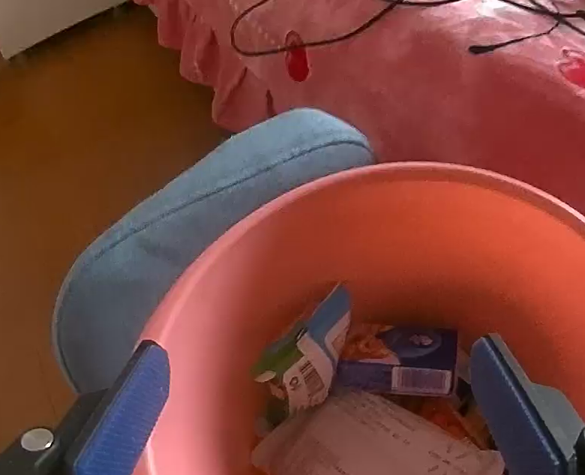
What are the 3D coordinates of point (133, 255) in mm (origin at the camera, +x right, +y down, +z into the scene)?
(-86, 10, 238)

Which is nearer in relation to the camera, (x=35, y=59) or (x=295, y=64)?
(x=295, y=64)

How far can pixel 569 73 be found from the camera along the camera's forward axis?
0.27m

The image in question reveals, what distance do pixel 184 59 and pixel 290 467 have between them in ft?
2.40

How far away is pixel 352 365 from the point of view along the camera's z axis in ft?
0.87

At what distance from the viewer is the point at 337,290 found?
9.88 inches

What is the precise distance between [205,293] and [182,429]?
5.7 centimetres

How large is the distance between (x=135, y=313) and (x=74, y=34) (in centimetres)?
155.5

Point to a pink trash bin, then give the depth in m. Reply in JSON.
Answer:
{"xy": [514, 214], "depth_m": 0.195}

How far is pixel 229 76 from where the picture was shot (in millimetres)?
651

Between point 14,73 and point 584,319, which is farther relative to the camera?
point 14,73

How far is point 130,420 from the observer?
0.09 metres

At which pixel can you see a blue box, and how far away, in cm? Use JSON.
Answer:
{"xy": [401, 360], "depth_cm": 25.8}

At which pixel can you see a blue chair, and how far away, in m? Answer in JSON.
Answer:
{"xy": [206, 199], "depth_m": 0.252}

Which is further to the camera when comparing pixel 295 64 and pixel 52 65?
pixel 52 65

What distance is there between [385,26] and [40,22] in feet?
4.62

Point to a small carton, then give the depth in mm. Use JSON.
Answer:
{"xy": [311, 349], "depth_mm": 241}

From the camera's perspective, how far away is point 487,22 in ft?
1.06

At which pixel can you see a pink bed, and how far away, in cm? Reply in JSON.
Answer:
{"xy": [551, 71], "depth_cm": 27.0}

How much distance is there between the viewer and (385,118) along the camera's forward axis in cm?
36.8

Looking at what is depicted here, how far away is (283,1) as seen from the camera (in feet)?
1.53

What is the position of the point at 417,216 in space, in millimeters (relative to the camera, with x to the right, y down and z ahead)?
(60, -10, 214)
